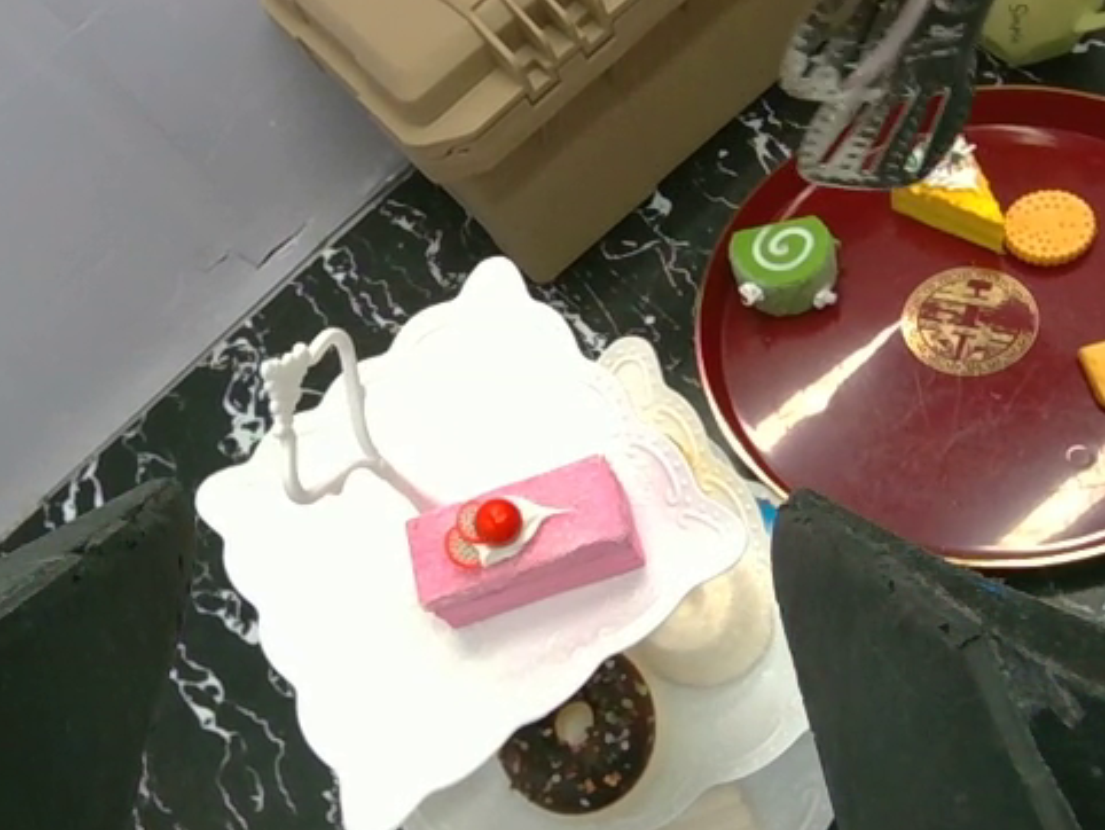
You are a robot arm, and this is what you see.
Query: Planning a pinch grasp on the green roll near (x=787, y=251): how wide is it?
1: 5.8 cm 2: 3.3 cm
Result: 1
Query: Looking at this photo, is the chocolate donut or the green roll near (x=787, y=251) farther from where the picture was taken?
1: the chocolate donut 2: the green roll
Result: 2
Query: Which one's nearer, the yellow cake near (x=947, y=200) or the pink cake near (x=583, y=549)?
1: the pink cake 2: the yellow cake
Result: 1
